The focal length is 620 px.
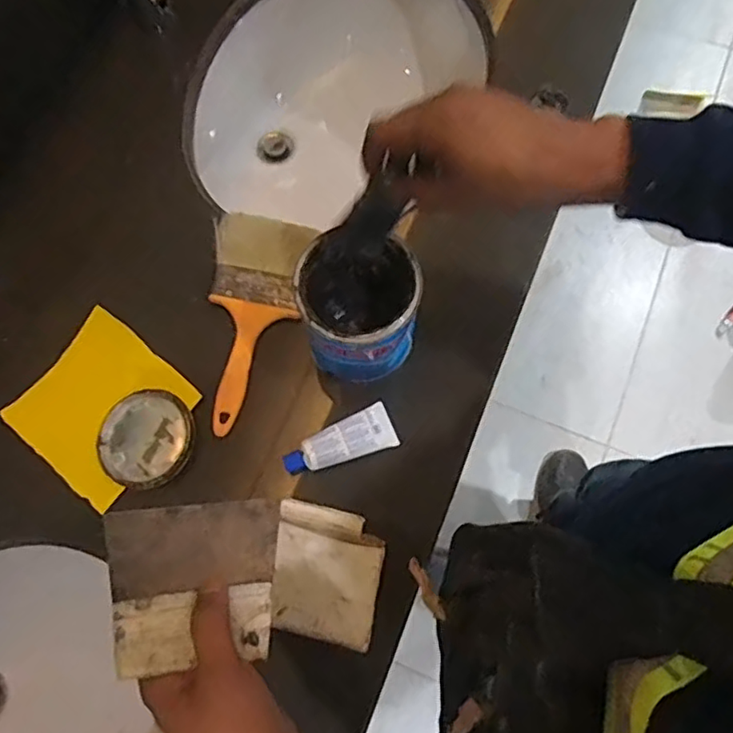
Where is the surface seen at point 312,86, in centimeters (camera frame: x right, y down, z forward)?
(-8.1, -42.0, 92.7)

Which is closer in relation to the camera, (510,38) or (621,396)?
(510,38)

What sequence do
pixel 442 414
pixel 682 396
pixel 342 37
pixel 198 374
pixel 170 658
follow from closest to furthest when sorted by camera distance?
pixel 170 658, pixel 442 414, pixel 342 37, pixel 198 374, pixel 682 396

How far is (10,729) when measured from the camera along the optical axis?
2.361 ft

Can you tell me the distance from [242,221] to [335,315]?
0.505 feet

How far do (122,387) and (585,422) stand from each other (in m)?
1.135

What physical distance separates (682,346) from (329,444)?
4.016ft

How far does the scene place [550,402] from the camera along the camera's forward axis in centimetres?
146.8

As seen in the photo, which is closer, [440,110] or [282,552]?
[440,110]

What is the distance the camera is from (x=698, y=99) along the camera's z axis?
163.6 centimetres

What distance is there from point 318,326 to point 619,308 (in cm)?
121.5

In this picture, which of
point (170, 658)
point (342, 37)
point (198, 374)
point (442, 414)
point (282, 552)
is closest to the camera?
point (170, 658)

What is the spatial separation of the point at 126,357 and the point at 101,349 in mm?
26

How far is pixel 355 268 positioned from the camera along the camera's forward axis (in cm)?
61.2

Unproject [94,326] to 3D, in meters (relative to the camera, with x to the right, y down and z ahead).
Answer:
(-0.277, -0.040, 0.627)

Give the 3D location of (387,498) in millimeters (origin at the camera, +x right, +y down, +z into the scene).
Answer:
(20, 127, 592)

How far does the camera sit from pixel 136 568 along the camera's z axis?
0.377 m

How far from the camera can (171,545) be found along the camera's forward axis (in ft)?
1.266

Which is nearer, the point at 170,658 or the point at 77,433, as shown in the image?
the point at 170,658

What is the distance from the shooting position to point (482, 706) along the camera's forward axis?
29.0 cm

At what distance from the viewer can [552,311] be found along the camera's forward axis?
59.46 inches

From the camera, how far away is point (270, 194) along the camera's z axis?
35.32 inches

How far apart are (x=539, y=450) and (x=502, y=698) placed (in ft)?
3.931
